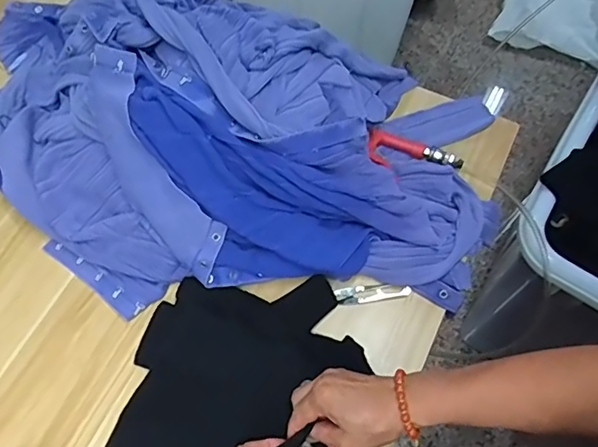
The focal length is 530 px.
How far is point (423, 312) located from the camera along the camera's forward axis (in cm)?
67.8

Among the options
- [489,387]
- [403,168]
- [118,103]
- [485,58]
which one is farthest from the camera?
[485,58]

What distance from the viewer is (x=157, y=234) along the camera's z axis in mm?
658

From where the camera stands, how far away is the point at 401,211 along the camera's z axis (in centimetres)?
67.2

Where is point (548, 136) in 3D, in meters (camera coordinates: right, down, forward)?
(0.781, -0.274, 1.669)

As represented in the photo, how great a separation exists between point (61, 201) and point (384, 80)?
481 mm

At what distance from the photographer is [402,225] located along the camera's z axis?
2.210 feet

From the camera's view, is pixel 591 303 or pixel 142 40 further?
pixel 591 303

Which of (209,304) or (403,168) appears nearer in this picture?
(209,304)

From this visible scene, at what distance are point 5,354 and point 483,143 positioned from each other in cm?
69.9

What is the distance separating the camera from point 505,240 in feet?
4.852

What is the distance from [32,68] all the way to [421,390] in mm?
730

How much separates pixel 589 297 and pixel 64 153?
2.464 feet

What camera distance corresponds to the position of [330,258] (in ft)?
2.209

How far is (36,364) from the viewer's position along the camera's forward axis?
2.154ft

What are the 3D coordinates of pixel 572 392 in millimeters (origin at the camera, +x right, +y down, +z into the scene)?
(215, 133, 419)

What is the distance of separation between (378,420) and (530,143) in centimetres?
143.1

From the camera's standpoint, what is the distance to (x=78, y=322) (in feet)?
2.214

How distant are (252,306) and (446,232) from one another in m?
0.267

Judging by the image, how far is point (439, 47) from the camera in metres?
1.812

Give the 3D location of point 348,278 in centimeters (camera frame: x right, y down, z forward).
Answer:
(6.3, 7.1, 68.8)

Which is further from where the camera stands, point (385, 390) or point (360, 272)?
point (360, 272)

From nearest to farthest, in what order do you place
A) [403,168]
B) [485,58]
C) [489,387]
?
[489,387] < [403,168] < [485,58]
